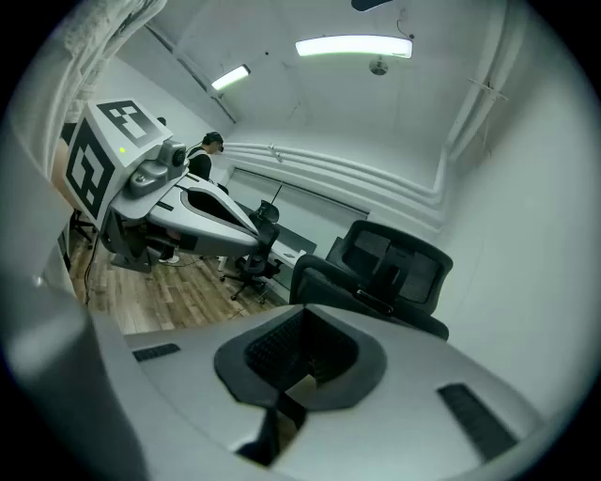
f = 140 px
**Question:** distance camera point [249, 293]
[1] 1.76 m [2] 1.05 m
**Answer:** [1] 1.76 m

**Question:** Point [217, 283] is further than point [203, 296] by how much?
[1] 0.07 m [2] 0.34 m [3] 0.74 m [4] 0.16 m
**Answer:** [2] 0.34 m

**Question:** Given point [223, 210] and point [251, 300], return the one closer to the camera.
[1] point [251, 300] [2] point [223, 210]
**Answer:** [2] point [223, 210]

